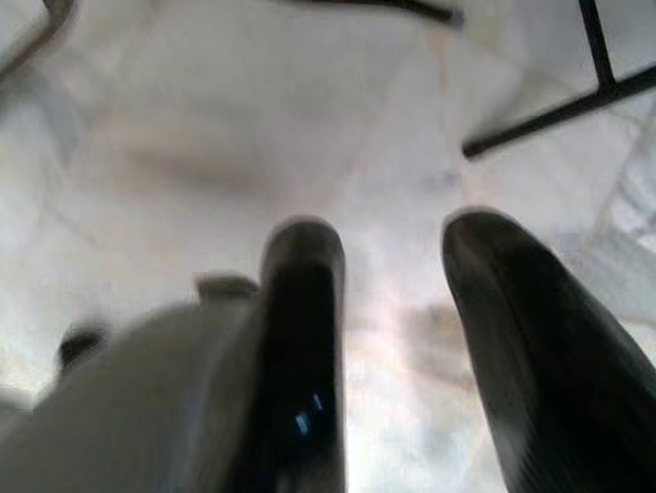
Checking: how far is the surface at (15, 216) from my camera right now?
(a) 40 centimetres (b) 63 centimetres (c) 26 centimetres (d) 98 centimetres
b
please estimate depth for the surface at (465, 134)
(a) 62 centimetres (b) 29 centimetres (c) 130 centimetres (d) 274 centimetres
a
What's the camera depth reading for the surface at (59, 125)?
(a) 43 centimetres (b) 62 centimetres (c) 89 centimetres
b
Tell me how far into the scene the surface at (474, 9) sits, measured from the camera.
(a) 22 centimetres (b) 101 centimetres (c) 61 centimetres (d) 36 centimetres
c
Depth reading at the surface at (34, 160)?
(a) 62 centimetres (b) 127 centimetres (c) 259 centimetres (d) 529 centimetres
a
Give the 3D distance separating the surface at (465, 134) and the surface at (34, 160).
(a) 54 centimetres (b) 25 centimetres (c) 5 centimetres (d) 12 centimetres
a
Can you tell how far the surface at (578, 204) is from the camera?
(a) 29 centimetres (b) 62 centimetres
b
